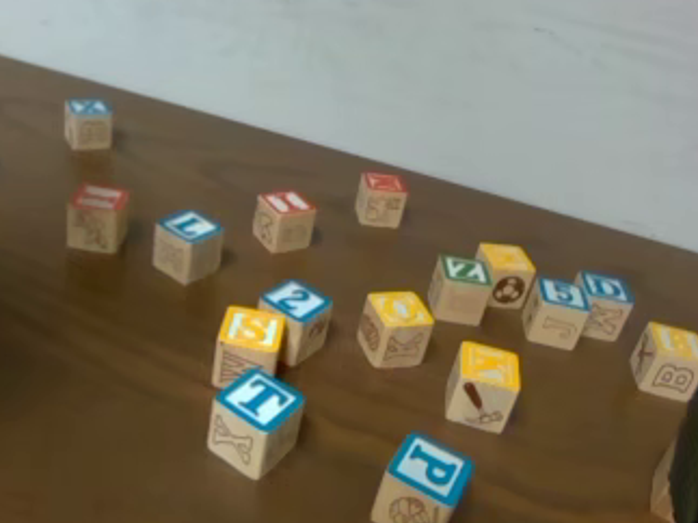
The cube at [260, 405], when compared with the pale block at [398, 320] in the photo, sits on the left.
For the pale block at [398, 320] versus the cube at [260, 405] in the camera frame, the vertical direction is up.
